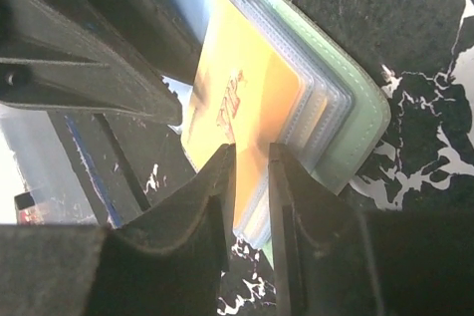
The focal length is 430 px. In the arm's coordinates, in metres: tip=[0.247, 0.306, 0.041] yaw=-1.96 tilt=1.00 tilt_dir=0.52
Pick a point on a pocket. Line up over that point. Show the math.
Pocket: pixel (248, 87)
Going straight down, the gripper lands at: (265, 136)
Gap right in the image ≈ -0.010 m
Gap up in the image ≈ 0.016 m
Image right, in the arm's axes = (cos(yaw), sin(yaw)) = (cos(-1.96), sin(-1.96)) = (-0.379, -0.925)
Image up, in the arm's axes = (-sin(yaw), cos(yaw)) = (0.925, -0.379)
Move = gap right · image right + gap up · image up = -0.010 · (-0.379, -0.925) + 0.016 · (0.925, -0.379) = (0.019, 0.003) m
New position = tip + move = (0.247, 0.306) + (0.019, 0.003) = (0.266, 0.309) m
Length of the move = √(0.019² + 0.003²) = 0.019 m
Lined up to begin with (within 0.02 m)? 0.019 < 0.02, so yes
